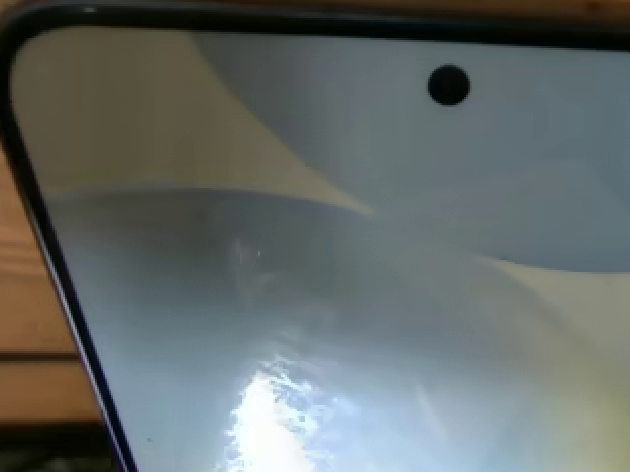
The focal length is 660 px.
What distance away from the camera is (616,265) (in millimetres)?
60

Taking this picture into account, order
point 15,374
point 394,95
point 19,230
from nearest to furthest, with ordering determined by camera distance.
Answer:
point 394,95 → point 19,230 → point 15,374

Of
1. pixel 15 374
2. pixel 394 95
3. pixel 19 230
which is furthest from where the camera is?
pixel 15 374

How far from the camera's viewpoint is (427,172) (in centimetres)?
5.9

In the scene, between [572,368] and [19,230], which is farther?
[19,230]

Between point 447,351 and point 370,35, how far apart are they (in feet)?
0.11

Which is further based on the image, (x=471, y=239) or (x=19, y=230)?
(x=19, y=230)

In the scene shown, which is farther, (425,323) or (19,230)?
(19,230)

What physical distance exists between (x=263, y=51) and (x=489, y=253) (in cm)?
2.7

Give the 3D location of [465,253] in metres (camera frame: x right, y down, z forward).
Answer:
(0.015, 0.002, 0.062)

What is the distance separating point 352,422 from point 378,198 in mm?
28

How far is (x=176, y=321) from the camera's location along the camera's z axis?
0.231 ft

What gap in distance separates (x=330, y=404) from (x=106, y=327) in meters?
0.03

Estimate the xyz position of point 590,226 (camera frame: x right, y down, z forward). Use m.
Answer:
(0.026, -0.001, 0.058)

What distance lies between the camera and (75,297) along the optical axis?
7.1 cm

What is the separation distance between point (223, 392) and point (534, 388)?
0.03 metres

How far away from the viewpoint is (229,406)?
75 millimetres

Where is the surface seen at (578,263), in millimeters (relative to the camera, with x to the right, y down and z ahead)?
(25, 3, 60)

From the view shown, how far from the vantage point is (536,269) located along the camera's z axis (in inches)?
2.43

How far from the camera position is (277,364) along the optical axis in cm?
7.2

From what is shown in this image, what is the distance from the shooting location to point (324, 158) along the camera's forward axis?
0.196 feet

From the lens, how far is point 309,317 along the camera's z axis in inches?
2.70
